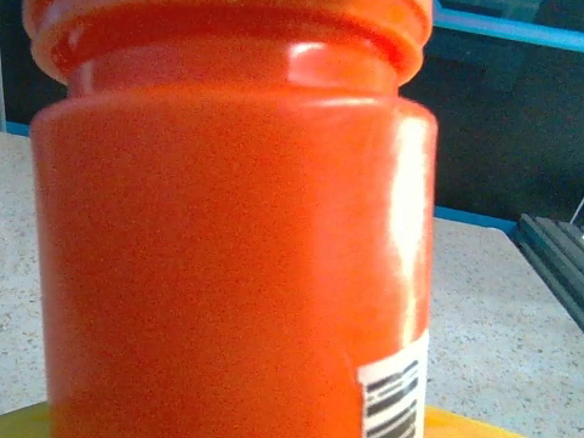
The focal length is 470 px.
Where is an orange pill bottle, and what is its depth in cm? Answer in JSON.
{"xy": [229, 261], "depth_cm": 4.8}
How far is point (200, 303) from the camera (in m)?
0.049
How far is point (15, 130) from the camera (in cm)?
65.2
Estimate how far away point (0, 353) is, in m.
0.281
